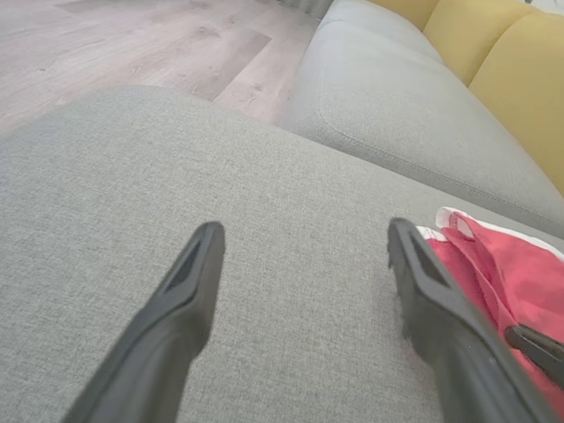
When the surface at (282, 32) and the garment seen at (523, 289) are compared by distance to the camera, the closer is the garment seen at (523, 289).
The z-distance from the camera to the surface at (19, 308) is 214 mm.
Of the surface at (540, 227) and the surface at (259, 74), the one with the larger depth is the surface at (259, 74).
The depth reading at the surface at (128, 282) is 244 mm.
